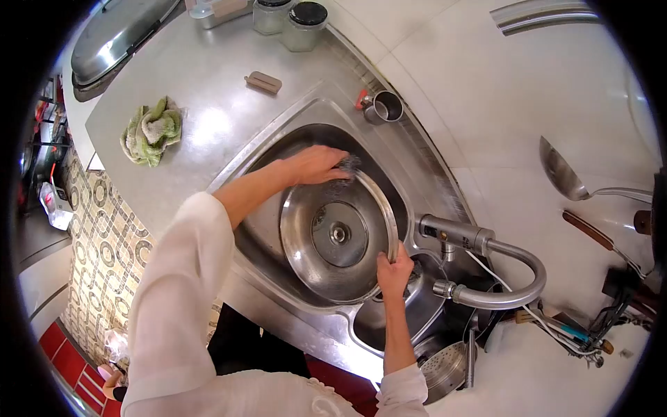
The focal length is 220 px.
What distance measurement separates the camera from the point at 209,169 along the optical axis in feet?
1.153

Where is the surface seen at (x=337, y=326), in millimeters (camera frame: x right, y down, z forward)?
(-13, 267, 504)

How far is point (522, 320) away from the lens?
0.471 metres

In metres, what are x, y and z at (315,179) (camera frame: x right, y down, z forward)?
(-0.046, -0.072, 0.361)

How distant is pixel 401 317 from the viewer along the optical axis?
367 millimetres

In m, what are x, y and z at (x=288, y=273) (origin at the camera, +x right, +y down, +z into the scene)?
(-0.150, 0.144, 0.577)

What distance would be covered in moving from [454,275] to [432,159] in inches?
14.79

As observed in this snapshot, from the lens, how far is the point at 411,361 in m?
0.339

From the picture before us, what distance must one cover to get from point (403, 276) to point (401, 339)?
123 millimetres

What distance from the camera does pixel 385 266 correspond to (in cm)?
38.3

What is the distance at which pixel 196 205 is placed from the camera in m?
0.194

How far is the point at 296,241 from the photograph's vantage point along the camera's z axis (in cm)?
53.8

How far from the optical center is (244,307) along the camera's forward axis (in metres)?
0.418

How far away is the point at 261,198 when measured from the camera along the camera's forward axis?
284mm
